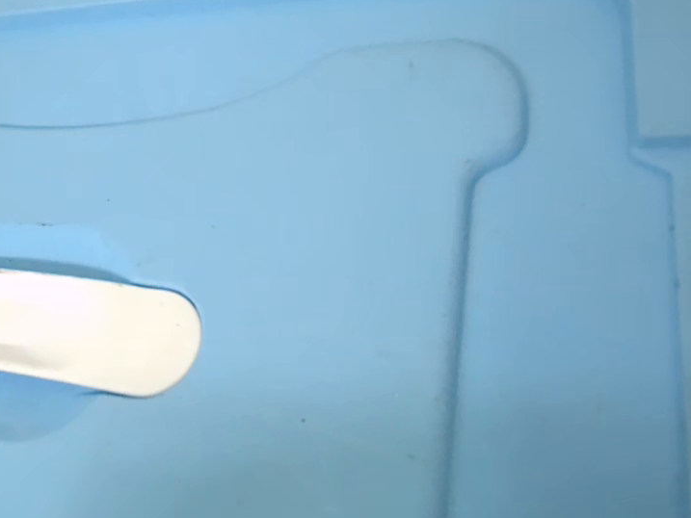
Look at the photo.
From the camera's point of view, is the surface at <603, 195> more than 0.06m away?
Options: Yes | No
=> Yes
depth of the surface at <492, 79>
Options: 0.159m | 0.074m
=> 0.159m
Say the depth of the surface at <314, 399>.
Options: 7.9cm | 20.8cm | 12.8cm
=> 12.8cm
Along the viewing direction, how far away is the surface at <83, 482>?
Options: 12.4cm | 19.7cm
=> 12.4cm
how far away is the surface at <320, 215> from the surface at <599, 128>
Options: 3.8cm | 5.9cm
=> 5.9cm
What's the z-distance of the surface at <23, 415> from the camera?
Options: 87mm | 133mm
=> 133mm
